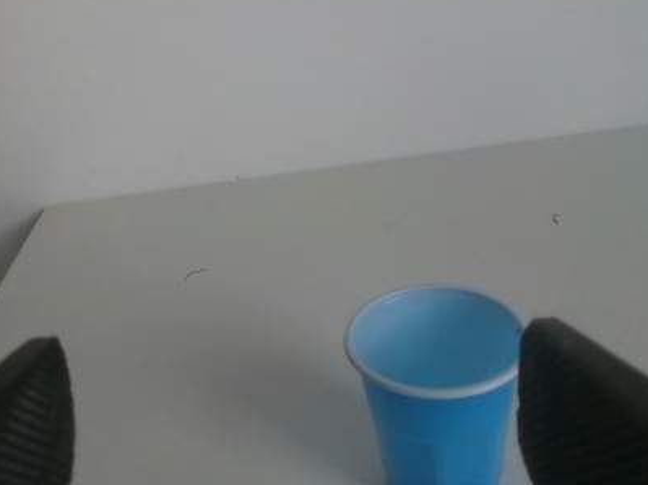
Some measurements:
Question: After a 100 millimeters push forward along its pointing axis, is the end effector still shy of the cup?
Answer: yes

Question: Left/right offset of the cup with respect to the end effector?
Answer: right 68 millimeters

